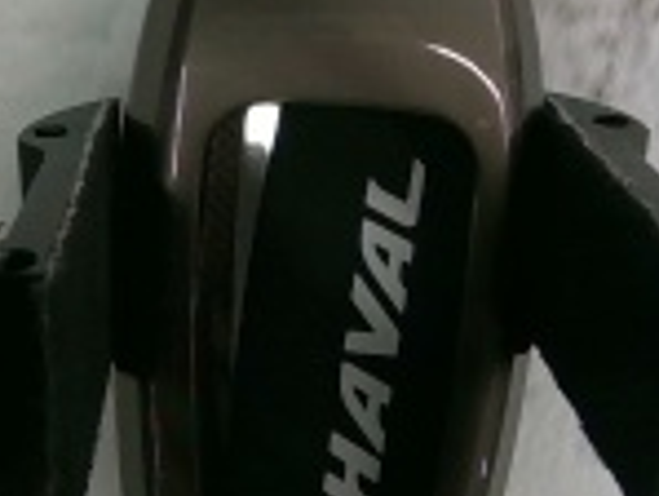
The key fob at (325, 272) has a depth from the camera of 84 millimeters.
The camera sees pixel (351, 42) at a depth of 80 millimeters.
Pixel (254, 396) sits 87 millimeters from the camera.
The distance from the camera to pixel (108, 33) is 111 millimeters.
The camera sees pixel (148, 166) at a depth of 84 millimeters.
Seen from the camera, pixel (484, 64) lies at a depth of 82 millimeters.
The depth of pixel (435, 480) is 90 millimeters.
